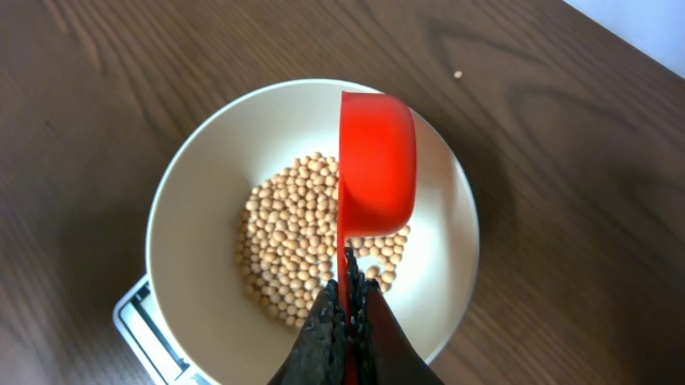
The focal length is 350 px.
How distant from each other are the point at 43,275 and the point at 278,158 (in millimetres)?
226

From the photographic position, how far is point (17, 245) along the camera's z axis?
0.953 ft

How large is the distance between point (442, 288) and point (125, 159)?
0.926ft

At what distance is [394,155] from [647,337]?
10.47 inches

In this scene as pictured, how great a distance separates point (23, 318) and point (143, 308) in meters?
0.111

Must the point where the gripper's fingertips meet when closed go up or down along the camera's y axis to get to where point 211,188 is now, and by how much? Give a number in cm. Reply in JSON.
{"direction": "up", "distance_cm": 3.6}

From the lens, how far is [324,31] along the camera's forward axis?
325 mm

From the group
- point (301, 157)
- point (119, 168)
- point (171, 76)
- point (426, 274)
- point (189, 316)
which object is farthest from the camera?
point (171, 76)

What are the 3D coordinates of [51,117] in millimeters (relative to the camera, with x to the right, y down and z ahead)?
(-267, -69, 320)

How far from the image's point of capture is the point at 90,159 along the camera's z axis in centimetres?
30.6

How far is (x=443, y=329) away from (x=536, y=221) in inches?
6.14

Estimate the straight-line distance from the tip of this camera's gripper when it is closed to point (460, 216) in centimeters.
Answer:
10.5

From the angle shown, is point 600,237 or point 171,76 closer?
point 600,237

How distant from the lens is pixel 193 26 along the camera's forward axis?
336mm

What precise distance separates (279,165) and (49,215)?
21.8cm

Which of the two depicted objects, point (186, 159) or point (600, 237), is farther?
point (600, 237)

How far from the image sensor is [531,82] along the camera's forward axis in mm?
298

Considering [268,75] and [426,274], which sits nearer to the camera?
[426,274]

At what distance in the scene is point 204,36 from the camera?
1.090 feet

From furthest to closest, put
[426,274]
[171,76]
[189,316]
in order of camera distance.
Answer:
[171,76] → [426,274] → [189,316]

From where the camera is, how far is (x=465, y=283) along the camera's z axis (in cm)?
16.3

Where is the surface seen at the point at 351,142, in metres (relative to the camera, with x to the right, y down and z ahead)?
(0.004, -0.015, 0.112)

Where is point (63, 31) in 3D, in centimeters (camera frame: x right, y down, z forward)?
(-27.6, -15.9, 34.5)

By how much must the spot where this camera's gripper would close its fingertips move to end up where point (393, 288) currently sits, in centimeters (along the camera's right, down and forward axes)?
(3.5, 2.8, 12.7)

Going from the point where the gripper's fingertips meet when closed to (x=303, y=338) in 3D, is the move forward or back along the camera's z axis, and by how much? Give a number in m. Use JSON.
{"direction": "back", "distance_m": 0.022}

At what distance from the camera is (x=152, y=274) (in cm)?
17.3

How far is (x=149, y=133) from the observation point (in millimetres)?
310
